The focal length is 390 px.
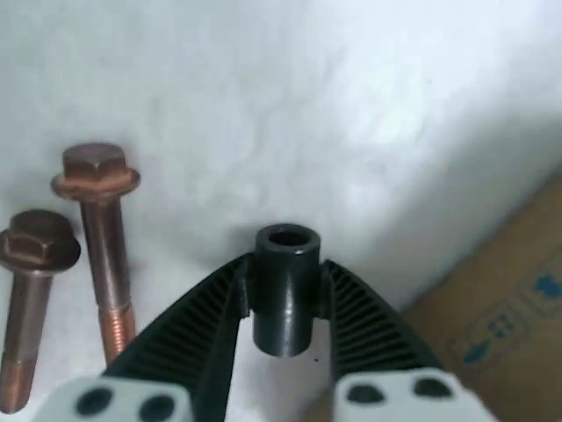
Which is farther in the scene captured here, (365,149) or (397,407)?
(365,149)

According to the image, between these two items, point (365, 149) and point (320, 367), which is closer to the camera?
point (365, 149)

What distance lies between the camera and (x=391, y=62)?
99 millimetres

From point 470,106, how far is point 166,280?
0.101 metres

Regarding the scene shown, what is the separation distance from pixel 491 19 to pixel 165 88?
0.269 feet

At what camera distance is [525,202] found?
0.118 metres

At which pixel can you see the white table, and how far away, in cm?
(307, 105), 10.2 cm

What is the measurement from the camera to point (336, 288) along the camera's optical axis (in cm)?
11.2

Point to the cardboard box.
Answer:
(500, 326)

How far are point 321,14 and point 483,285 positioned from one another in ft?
0.291

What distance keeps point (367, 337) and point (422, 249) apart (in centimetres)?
4.2

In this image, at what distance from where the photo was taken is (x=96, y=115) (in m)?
0.102

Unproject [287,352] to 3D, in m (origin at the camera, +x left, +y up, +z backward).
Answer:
(0.001, -0.045, -0.127)

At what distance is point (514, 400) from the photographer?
9.6 centimetres

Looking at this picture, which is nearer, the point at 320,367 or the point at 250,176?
the point at 250,176

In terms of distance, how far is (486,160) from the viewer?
11.2 centimetres

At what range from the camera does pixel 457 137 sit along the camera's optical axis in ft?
0.355

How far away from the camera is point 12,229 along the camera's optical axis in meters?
0.106

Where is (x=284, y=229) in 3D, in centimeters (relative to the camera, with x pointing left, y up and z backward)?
(0.1, -0.6, -12.0)

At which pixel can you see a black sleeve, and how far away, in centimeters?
(285, 291), 11.8 centimeters
